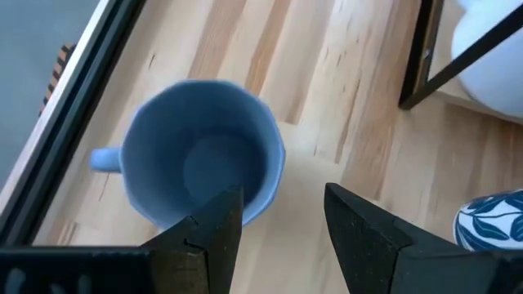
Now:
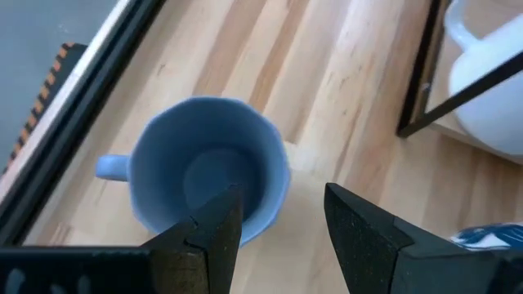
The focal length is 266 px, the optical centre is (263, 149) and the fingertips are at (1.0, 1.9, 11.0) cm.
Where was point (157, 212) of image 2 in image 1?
[156, 203]
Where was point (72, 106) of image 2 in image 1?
[64, 107]
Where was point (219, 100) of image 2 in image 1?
[209, 83]
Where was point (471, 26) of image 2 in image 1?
out of view
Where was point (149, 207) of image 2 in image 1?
[147, 199]
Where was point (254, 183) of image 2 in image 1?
[252, 165]
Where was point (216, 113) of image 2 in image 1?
[208, 97]
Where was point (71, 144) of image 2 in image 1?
[68, 143]
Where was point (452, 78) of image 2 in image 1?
[454, 42]
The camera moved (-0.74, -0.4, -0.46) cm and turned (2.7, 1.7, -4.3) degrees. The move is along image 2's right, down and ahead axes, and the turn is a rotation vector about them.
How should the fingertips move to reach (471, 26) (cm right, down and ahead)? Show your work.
Same point in image 1: out of view, so can't triangulate
Depth by eye ~ 24.2 cm
Right of the camera ~ 19.3 cm
Down from the camera ~ -11.4 cm
From the fingertips = (right, down, depth) - fingertips = (19.3, -11.4, 24.2) - (1.0, 1.9, 11.0) = (18.3, -13.3, 13.2) cm
Would closing now pinch that exact spot? no
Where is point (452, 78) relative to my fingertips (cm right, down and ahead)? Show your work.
Same point in image 1: (454, 42)
Lens distortion: small
Without the rotation = (454, 42) rotated by (-2.7, -1.7, 4.3) degrees = (446, 72)
Disparity in x = 446 - 452 = -6 px, too small to triangulate
Depth by eye ~ 22.8 cm
Right of the camera ~ 16.5 cm
Down from the camera ~ -6.2 cm
From the fingertips = (right, down, depth) - fingertips = (16.5, -6.2, 22.8) - (1.0, 1.9, 11.0) = (15.5, -8.1, 11.8) cm
Would closing now pinch that exact spot? no
